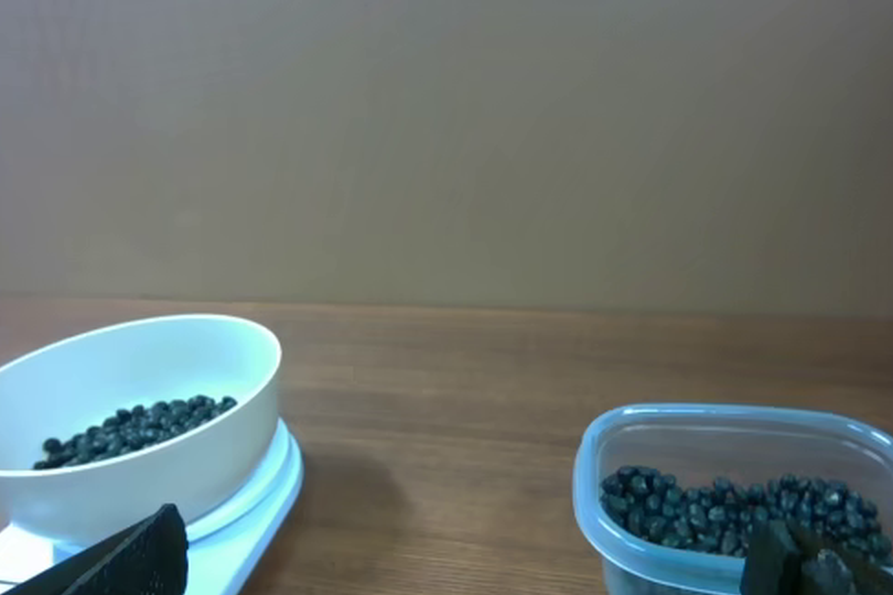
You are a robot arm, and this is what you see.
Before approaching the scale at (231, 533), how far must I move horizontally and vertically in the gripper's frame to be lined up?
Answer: 0.136 m to the left; 0.168 m down
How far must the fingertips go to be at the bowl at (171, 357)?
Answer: 0.366 m
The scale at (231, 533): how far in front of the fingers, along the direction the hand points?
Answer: 0.177 m
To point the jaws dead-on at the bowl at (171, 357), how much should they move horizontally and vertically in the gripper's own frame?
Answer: 0.207 m to the left; 0.112 m down
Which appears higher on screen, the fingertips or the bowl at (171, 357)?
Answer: the bowl at (171, 357)
